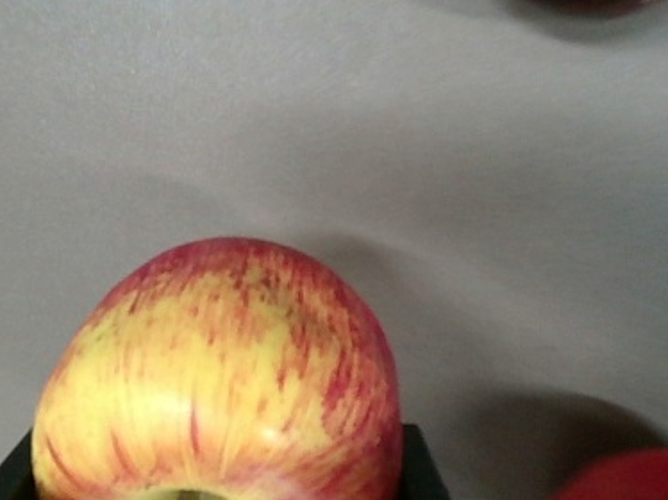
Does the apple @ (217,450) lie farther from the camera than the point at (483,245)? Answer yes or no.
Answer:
no
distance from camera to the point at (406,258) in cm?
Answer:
20.0
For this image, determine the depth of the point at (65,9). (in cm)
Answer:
19.5
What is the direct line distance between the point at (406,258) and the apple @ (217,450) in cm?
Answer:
10.0
